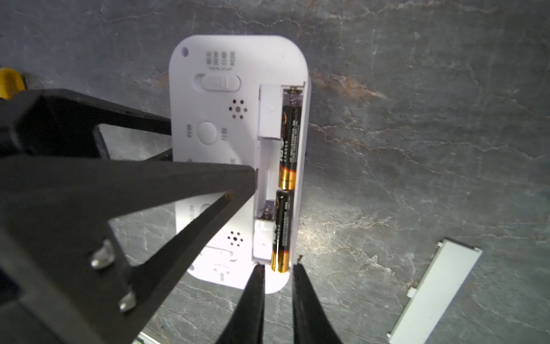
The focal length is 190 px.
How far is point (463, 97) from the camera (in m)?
0.122
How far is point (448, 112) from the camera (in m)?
0.125
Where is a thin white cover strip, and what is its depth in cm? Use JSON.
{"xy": [431, 291], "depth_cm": 14.6}
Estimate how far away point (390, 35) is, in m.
0.122
